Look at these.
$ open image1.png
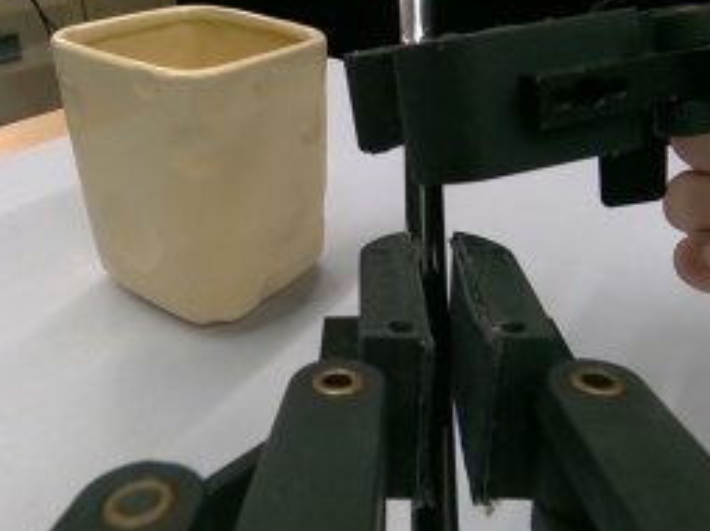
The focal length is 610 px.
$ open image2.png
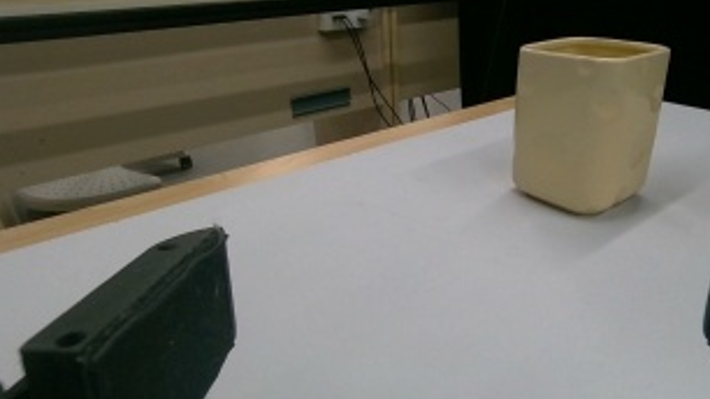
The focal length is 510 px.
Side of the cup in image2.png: right.
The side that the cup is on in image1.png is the left.
